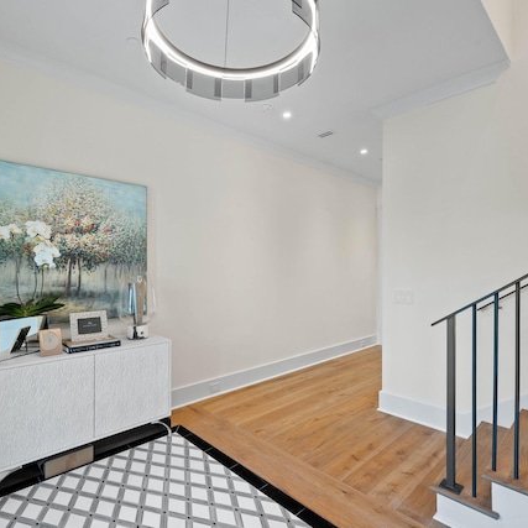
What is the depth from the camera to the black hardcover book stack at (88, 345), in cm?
242.2
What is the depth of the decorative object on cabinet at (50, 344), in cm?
226.0
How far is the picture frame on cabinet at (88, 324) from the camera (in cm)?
252.1
